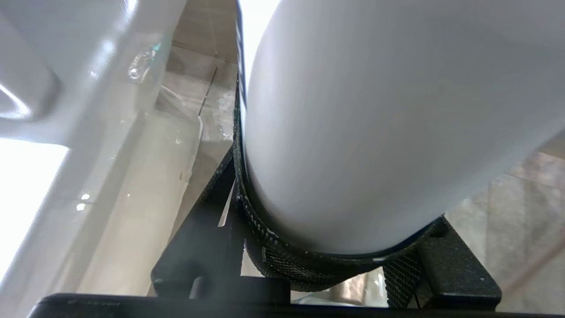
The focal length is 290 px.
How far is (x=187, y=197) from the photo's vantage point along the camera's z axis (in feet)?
1.944

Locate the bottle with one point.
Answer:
[375, 123]
